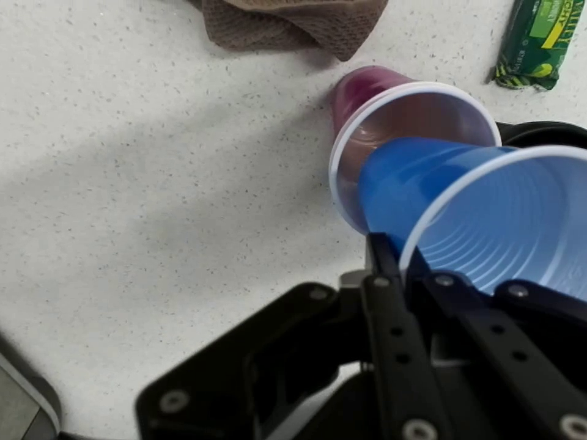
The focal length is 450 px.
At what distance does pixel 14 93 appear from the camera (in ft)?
1.082

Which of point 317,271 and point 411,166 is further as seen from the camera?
point 317,271

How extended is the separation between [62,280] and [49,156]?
124 millimetres

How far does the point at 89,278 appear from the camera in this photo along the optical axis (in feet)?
1.372

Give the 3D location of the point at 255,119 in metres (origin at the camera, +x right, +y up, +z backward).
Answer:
(-0.029, 0.078, -0.349)

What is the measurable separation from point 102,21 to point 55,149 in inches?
4.19

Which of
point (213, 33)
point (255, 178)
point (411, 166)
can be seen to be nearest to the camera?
point (411, 166)

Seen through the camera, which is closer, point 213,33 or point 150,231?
point 213,33

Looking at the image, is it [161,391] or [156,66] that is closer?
[161,391]

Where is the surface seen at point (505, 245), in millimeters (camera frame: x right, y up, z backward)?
(96, -12, -200)

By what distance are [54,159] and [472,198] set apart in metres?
0.311

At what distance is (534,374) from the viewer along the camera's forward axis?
3.29 inches

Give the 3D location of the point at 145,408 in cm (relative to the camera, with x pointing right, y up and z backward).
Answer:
(-2.7, -3.5, -8.4)

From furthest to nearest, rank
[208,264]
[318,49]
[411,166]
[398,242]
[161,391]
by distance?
1. [208,264]
2. [318,49]
3. [411,166]
4. [398,242]
5. [161,391]

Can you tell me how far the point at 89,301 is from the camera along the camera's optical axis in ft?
1.419

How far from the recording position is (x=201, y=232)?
0.399 meters

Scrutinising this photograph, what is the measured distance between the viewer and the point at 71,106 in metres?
0.337

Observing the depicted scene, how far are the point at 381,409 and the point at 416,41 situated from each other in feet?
1.006

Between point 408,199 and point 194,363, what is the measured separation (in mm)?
95

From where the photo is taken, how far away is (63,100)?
334 mm

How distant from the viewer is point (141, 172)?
0.367m

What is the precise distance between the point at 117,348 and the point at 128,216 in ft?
0.531

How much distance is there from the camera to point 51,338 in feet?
1.487
